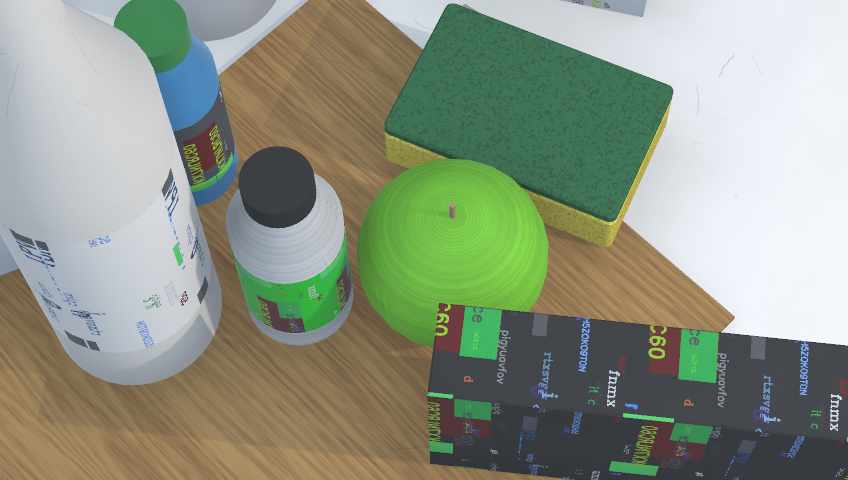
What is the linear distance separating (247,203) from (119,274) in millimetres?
57

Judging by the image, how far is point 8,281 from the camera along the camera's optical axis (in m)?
0.804

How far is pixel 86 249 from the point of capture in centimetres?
65.2

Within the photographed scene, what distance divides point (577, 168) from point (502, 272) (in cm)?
8.1

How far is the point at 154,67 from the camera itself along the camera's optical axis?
717 millimetres

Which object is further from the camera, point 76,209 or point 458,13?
point 458,13

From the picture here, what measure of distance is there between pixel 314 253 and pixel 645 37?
23.3cm

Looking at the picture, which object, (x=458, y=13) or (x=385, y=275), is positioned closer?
(x=385, y=275)

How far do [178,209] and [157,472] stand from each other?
0.465 ft

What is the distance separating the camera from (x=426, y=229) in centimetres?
72.9

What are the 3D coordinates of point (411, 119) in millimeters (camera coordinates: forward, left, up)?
(798, 6, 55)

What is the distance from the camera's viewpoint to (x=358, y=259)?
75.7cm

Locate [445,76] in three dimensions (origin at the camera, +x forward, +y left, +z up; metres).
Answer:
(0.807, -0.010, 0.075)

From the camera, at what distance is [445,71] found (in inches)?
31.83

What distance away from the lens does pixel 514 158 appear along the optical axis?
78.9 cm

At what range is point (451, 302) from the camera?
0.728 meters

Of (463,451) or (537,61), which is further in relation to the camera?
(537,61)

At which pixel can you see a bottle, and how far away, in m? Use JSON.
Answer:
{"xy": [290, 248], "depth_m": 0.708}
